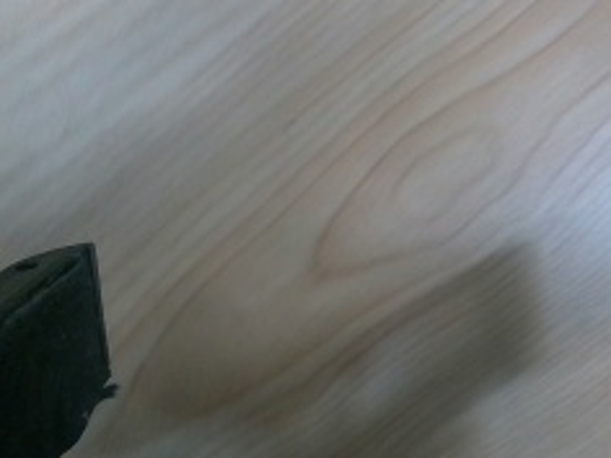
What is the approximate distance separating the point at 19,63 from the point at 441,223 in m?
0.089

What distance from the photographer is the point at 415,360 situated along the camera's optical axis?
0.373 ft

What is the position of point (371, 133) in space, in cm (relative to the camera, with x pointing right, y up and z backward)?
(1.3, 1.9, -11.3)

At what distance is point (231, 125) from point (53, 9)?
1.63 inches

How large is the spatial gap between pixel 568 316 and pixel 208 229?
76 mm

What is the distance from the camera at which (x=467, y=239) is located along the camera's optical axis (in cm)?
11.3

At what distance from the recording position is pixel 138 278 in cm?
11.2

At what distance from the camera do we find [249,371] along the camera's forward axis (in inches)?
4.47

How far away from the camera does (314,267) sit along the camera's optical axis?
11.2cm

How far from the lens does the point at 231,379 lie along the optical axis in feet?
0.372

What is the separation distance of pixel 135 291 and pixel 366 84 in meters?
0.062

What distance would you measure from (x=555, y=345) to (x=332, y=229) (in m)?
0.052

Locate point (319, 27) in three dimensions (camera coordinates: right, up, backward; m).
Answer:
(0.003, 0.040, -0.112)

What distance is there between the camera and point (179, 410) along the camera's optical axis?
11.3 cm

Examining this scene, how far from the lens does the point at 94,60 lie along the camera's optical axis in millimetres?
112

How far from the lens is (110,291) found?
0.372 feet

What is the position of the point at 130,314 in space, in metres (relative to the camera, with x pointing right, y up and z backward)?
(-0.035, -0.017, -0.113)
